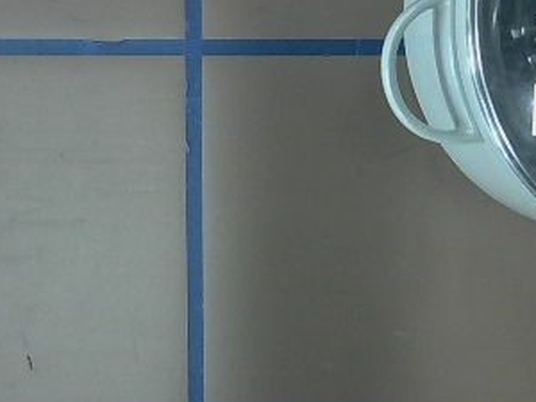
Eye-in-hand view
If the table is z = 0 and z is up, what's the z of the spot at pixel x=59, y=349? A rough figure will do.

0 mm

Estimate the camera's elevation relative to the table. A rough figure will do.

500 mm

